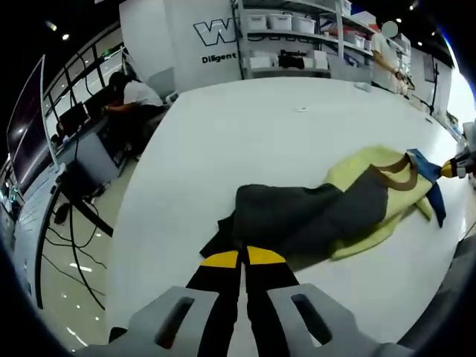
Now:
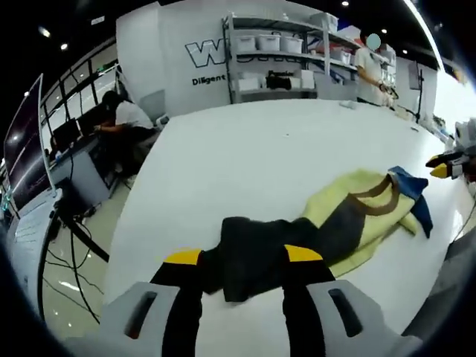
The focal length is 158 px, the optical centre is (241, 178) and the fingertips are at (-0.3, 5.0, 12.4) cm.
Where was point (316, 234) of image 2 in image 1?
[338, 201]
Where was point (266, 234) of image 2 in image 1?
[285, 199]
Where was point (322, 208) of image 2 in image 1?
[345, 176]
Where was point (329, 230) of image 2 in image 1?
[352, 197]
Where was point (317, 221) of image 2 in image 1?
[341, 186]
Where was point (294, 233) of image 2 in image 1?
[317, 197]
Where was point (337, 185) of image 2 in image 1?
[359, 156]
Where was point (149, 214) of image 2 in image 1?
[157, 184]
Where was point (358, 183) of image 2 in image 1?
[379, 157]
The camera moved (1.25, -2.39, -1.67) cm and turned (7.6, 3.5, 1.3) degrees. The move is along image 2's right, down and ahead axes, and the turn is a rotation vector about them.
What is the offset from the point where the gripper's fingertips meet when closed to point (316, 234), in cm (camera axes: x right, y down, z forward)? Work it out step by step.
In image 1: (338, 201)
Lens distortion: too large to triangulate
Depth ~ 19.0 cm
Right of the camera ~ 10.2 cm
Down from the camera ~ 7.7 cm
From the fingertips = (right, down, depth) - fingertips = (10.2, 7.7, 19.0) - (-0.3, 5.0, 12.4) = (10.5, 2.7, 6.6) cm
Between the fingers? no
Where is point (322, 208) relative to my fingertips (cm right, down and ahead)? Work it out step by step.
In image 1: (345, 176)
Lens distortion: too large to triangulate
Depth ~ 21.9 cm
Right of the camera ~ 12.5 cm
Down from the camera ~ 4.6 cm
From the fingertips = (right, down, depth) - fingertips = (12.5, 4.6, 21.9) - (-0.3, 5.0, 12.4) = (12.8, -0.4, 9.5) cm
Between the fingers? no
